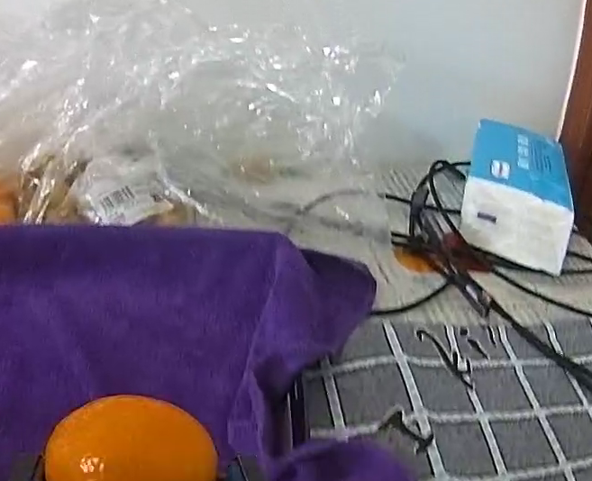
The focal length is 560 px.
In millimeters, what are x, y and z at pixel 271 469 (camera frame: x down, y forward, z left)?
(89, 204, 7)

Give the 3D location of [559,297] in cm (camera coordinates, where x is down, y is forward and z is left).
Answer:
(3.4, 38.7, -20.2)

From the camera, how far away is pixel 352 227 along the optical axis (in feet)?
1.317

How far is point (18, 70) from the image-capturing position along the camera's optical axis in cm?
36.8

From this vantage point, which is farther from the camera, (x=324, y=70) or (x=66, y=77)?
(x=66, y=77)

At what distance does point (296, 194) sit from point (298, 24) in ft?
0.486

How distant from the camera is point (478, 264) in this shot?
0.397 meters

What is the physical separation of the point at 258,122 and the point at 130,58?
10.5 centimetres

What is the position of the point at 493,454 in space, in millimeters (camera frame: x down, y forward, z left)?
(104, 263, -109)

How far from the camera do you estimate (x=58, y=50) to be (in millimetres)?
373

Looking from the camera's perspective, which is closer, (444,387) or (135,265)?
(444,387)

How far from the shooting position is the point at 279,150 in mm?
418

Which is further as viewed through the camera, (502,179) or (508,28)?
(508,28)

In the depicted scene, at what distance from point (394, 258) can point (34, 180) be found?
26.5 centimetres

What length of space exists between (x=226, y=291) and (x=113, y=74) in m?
0.190

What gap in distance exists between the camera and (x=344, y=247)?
15.23 inches

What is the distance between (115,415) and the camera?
0.338 feet

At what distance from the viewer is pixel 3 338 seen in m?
0.279

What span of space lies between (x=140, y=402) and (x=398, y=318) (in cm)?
24.9

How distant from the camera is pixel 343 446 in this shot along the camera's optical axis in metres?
0.209

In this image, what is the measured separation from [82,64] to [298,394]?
11.39 inches

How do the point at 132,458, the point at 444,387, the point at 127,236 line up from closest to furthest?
the point at 132,458 → the point at 444,387 → the point at 127,236

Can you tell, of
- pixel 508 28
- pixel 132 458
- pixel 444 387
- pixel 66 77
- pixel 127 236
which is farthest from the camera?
pixel 508 28
